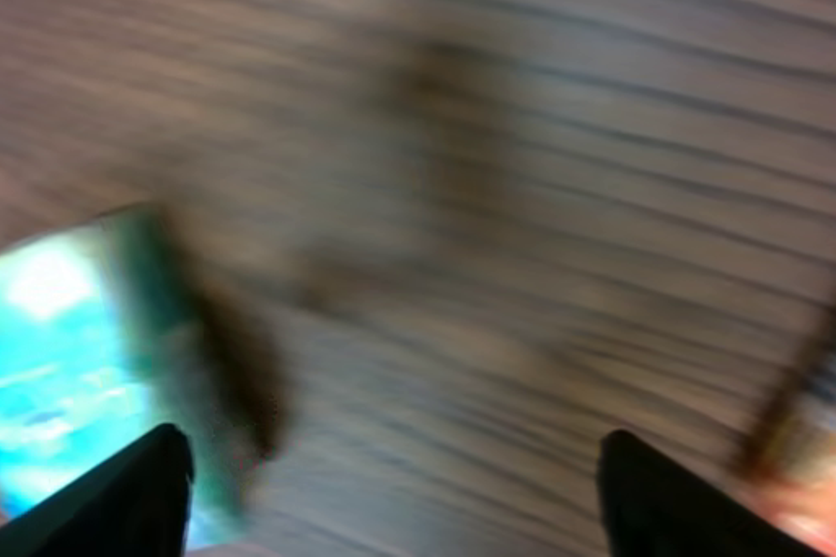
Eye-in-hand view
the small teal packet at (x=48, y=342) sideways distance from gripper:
left: 7 centimeters
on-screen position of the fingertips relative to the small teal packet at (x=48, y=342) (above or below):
below
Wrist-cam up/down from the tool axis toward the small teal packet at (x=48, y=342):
up
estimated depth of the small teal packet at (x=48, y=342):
10 centimeters
